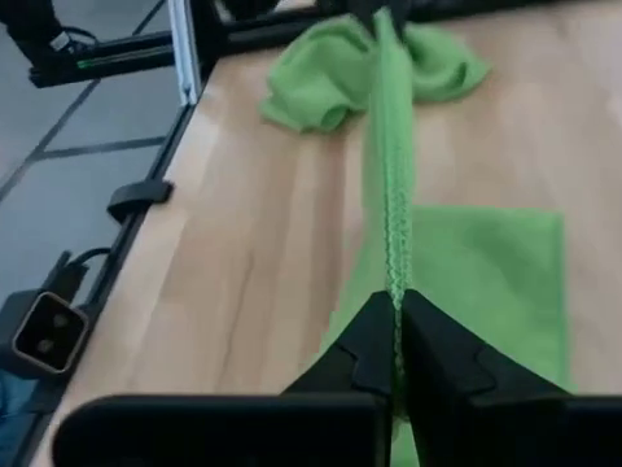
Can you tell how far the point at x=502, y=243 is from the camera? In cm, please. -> ~27.5cm
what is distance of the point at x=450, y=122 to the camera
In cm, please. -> ~38.1cm
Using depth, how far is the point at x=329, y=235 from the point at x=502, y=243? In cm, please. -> ~12.7cm
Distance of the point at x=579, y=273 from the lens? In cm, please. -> ~25.3cm
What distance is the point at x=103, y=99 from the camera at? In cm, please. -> ~239.2cm
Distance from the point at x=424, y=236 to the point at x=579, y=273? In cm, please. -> ~10.3cm
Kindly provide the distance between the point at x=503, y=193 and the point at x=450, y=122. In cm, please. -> ~10.3cm
